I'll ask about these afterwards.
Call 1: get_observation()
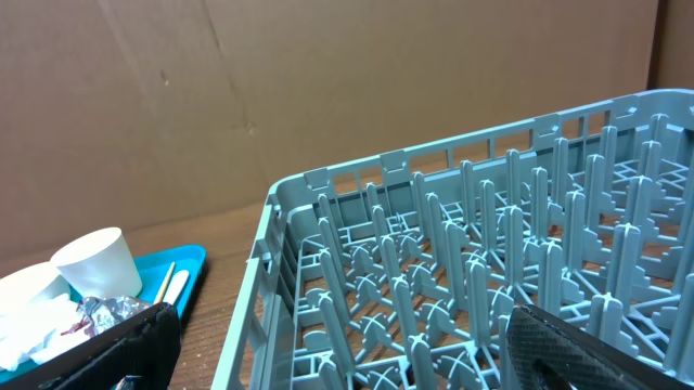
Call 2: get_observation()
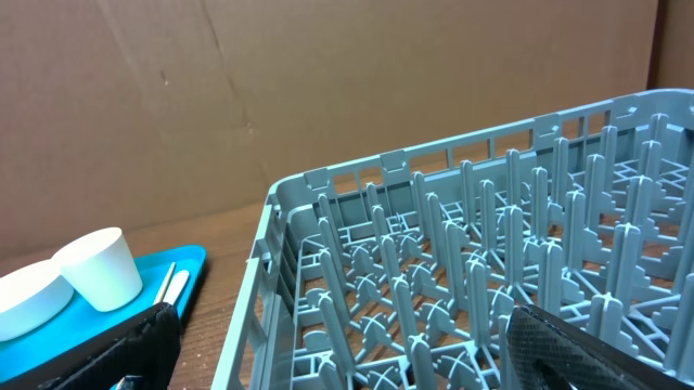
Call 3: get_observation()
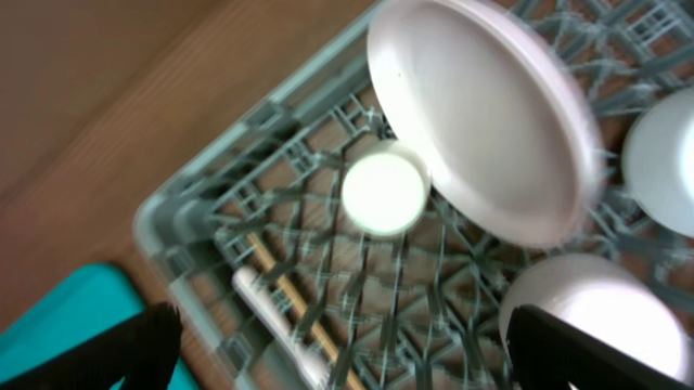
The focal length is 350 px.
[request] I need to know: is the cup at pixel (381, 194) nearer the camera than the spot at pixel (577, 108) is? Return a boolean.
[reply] False
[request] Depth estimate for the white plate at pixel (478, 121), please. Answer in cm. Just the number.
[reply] 23.8
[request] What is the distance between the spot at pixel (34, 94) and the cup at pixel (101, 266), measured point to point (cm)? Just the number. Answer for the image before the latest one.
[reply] 35.3
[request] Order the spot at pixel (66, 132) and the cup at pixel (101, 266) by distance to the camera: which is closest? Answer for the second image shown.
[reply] cup at pixel (101, 266)
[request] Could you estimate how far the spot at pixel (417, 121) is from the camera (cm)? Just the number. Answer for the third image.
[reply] 28.1
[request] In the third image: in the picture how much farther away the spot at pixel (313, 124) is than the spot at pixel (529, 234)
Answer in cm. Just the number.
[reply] 12.2
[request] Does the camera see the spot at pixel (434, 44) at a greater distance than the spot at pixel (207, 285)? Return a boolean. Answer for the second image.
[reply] True
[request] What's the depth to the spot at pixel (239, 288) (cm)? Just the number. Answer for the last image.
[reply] 35.3
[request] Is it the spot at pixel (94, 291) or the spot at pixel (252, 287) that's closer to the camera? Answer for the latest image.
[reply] spot at pixel (252, 287)
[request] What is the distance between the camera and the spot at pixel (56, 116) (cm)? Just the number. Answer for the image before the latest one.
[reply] 56.7
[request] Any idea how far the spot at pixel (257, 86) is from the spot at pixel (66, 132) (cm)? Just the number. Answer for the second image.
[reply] 33.2
